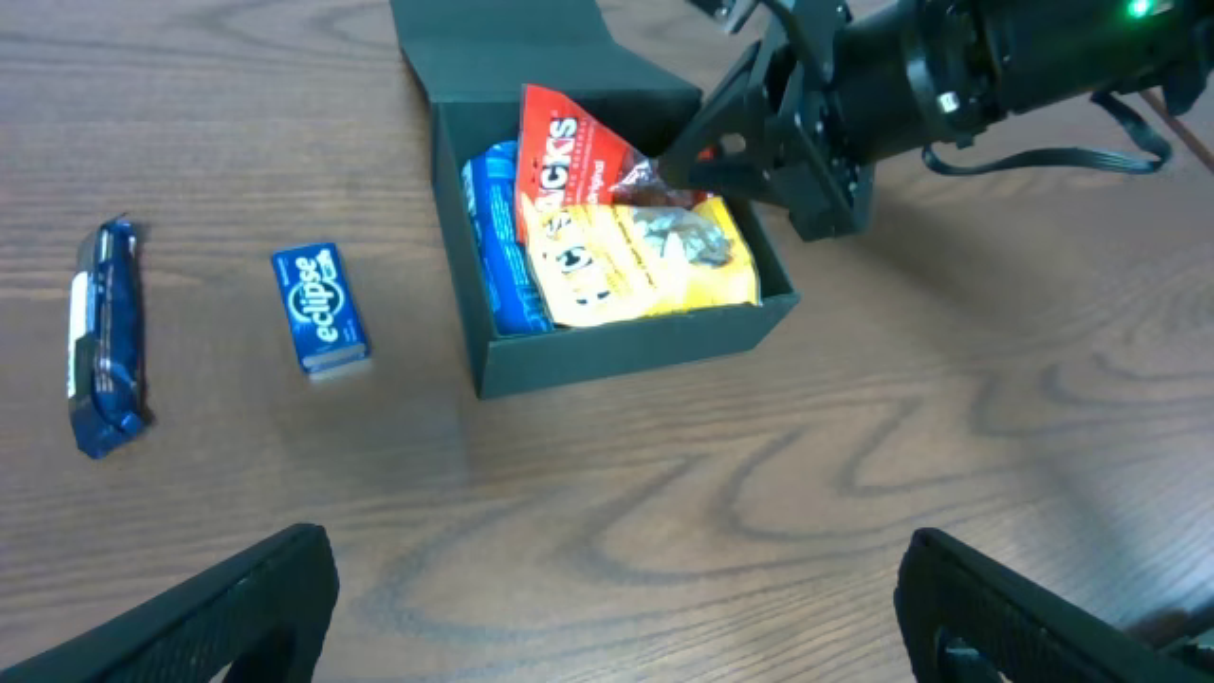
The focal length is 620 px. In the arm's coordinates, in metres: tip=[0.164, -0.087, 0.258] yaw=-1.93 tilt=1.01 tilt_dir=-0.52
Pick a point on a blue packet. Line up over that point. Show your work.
Blue packet: at (103, 304)
Spot straight below the gripper: (480, 658)
Offset right in the image ≈ -0.230 m
Offset up in the image ≈ 0.168 m
Image right, in the arm's axes = (cos(yaw), sin(yaw)) = (cos(-1.93), sin(-1.93)) = (-0.352, -0.936)
Image up, in the arm's axes = (-sin(yaw), cos(yaw)) = (0.936, -0.352)
Move = offset right × image right + offset up × image up = -0.230 × (-0.352, -0.936) + 0.168 × (0.936, -0.352) = (0.238, 0.156) m
Target = tip + move = (0.164, -0.087) + (0.238, 0.156) = (0.402, 0.069) m
Distance to move = √(0.238² + 0.156²) = 0.285 m
Lined up already (within 0.02 m)? 0.285 ≥ 0.02, so no
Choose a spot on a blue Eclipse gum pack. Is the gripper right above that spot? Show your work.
Blue Eclipse gum pack: at (317, 302)
Spot straight below the gripper: (480, 658)
Offset right in the image ≈ -0.121 m
Offset up in the image ≈ 0.189 m
Image right, in the arm's axes = (cos(yaw), sin(yaw)) = (cos(-1.93), sin(-1.93)) = (-0.352, -0.936)
Image up, in the arm's axes = (-sin(yaw), cos(yaw)) = (0.936, -0.352)
Move = offset right × image right + offset up × image up = -0.121 × (-0.352, -0.936) + 0.189 × (0.936, -0.352) = (0.219, 0.047) m
Target = tip + move = (0.164, -0.087) + (0.219, 0.047) = (0.383, -0.040) m
Distance to move = √(0.219² + 0.047²) = 0.224 m
Lined up (within 0.02 m)? 0.224 ≥ 0.02, so no
